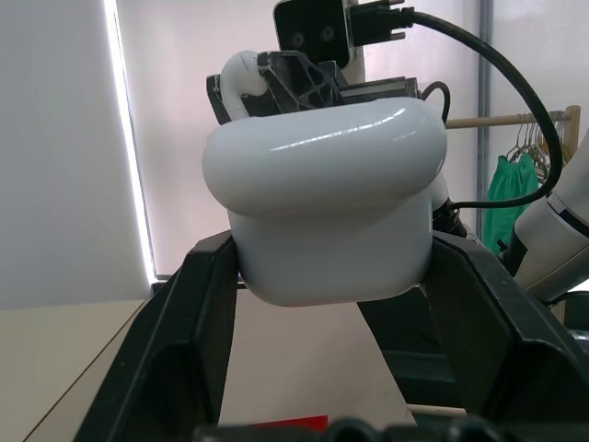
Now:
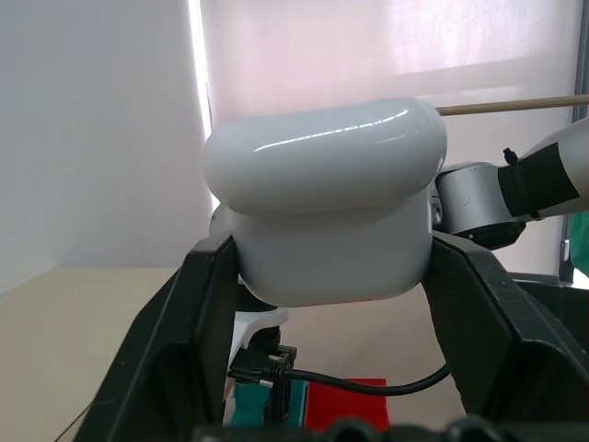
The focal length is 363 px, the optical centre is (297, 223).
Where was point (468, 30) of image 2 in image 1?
[386, 55]
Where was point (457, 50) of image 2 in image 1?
[377, 72]
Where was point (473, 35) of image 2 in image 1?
[390, 59]
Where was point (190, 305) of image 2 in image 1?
on the gripper
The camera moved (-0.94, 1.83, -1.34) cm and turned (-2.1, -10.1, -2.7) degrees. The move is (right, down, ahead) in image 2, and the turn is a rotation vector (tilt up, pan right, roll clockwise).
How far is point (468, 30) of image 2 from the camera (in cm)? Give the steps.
Same point in image 1: (386, 55)
Lens distortion: small
With the camera's turn undone = (386, 55) rotated by (2.1, 10.1, 2.7) degrees = (469, 33)
Shift in y = 33 − 30 = 3 px, too small to triangulate
Depth ≈ 97.8 cm
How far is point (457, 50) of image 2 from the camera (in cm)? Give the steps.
Same point in image 1: (377, 72)
Lens distortion: small
With the camera's turn undone = (377, 72) rotated by (2.1, 10.1, 2.7) degrees = (458, 52)
Shift in y = 52 − 50 = 2 px, too small to triangulate
Depth ≈ 99.5 cm
